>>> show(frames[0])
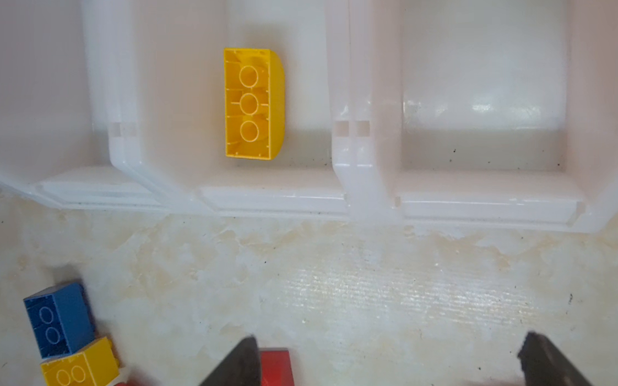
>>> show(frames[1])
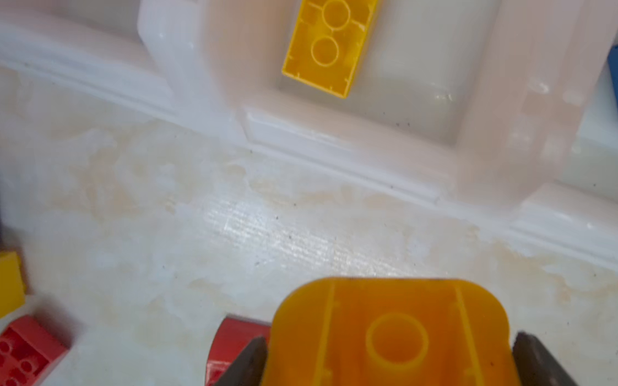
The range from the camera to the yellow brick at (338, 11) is 15.9 cm.
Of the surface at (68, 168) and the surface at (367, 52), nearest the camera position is the surface at (367, 52).
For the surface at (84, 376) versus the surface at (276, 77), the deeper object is the surface at (84, 376).
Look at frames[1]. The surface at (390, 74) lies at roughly 18.0 cm from the camera.
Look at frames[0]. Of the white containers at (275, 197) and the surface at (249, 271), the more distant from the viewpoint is the surface at (249, 271).
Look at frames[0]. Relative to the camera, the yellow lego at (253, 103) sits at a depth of 24.2 cm.
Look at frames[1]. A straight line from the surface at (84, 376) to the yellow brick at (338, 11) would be 27.1 cm long.
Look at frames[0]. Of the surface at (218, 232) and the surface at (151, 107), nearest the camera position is the surface at (151, 107).
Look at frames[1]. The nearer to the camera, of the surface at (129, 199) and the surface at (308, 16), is the surface at (308, 16).
